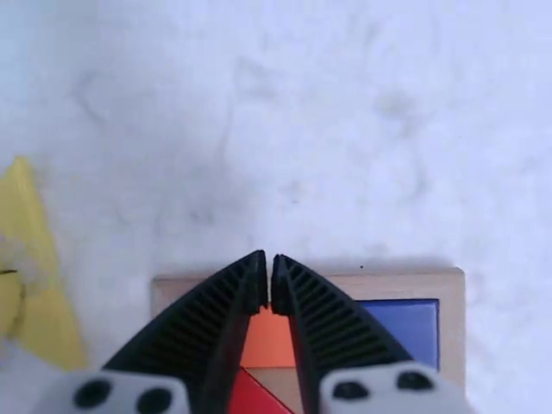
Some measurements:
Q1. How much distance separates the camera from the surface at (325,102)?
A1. 5.8 in

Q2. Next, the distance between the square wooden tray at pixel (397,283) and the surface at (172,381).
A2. 3.8 in

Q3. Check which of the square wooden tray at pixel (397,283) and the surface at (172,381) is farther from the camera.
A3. the square wooden tray at pixel (397,283)

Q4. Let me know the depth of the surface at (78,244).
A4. 6.5 in

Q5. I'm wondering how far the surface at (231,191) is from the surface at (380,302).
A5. 2.8 in

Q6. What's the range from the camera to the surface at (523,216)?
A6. 5.7 in

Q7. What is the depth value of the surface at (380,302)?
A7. 5.8 in

